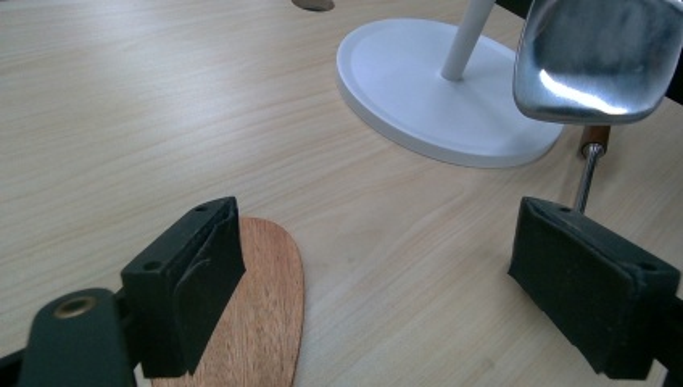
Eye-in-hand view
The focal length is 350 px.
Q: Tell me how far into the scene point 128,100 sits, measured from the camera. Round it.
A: Around 25 centimeters.
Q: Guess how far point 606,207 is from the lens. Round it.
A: Around 25 centimeters.
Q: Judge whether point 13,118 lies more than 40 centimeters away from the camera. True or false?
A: False.
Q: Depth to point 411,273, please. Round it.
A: Around 20 centimeters.
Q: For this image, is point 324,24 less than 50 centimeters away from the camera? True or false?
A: True.
